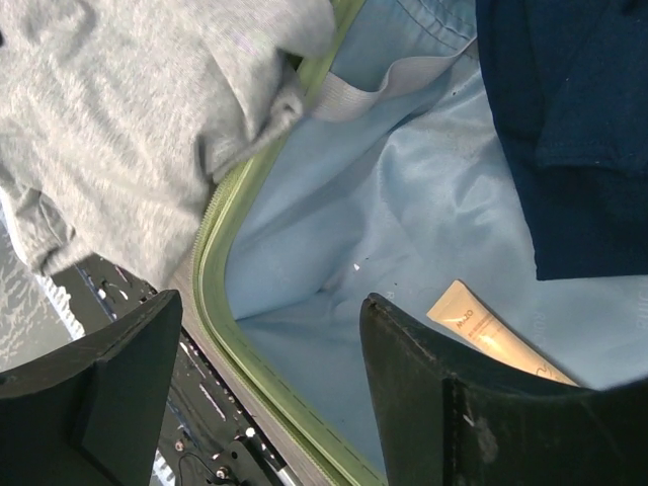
[request] Would swinging the camera left bring the beige tube closer to the middle of the image?
[reply] No.
[request] If the camera pans right, does the beige tube leave the frame earlier or later than whatever is at the centre right now?
[reply] Later.
[request] Suppose the navy garment at (595, 65) gets flicked horizontally so it crosses the whole picture before leaving. Does it go right or left?
[reply] Left.
